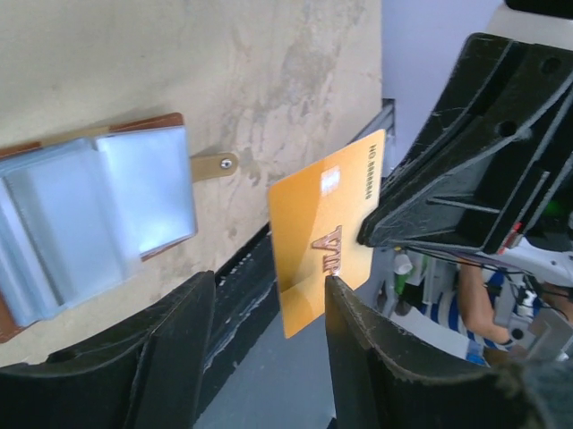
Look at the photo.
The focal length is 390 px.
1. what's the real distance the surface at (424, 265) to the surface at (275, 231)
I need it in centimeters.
Approximately 103.0 cm
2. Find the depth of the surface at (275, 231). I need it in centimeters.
Approximately 12.9 cm
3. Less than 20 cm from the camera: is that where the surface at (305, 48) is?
No
